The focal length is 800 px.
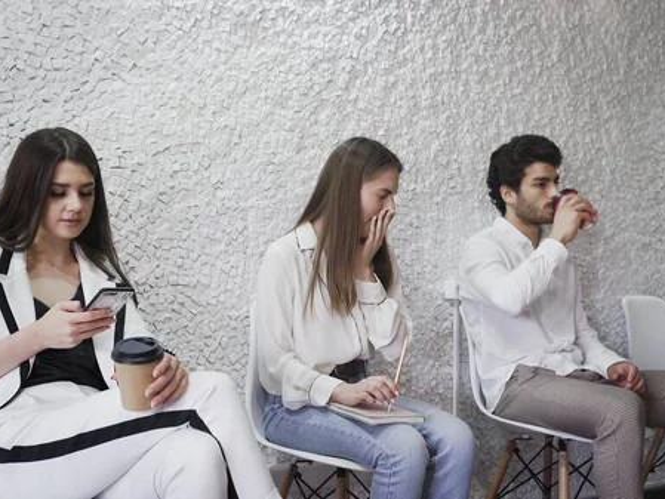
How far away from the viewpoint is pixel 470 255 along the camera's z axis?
256cm

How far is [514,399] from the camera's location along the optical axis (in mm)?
2390

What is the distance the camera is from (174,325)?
2.29m

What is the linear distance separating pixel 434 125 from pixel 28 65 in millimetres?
1346

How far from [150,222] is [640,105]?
7.05 ft

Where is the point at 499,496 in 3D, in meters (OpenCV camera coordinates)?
(0.59, 0.88, 2.87)

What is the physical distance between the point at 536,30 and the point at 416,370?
4.50ft

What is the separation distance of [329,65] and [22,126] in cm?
97

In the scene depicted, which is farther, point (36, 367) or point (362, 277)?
point (362, 277)

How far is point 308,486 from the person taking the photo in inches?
92.3

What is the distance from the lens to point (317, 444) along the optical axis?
6.31 ft

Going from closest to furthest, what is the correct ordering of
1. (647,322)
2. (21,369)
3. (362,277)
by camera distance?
(21,369)
(362,277)
(647,322)

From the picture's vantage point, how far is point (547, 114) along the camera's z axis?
3.07 meters

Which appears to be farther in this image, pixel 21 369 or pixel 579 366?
pixel 579 366

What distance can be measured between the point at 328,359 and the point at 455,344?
0.81 meters

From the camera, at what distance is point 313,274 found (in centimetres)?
213

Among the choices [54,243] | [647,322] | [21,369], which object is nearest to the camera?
[21,369]

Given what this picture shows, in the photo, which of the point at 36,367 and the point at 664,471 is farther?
the point at 664,471

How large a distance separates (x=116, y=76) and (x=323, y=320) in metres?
0.89

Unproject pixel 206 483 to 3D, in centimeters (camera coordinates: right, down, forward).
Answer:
(-22, 40, 137)

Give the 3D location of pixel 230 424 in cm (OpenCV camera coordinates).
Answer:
(-19, 32, 145)

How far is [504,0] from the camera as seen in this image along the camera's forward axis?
117 inches

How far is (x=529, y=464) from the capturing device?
9.53 feet
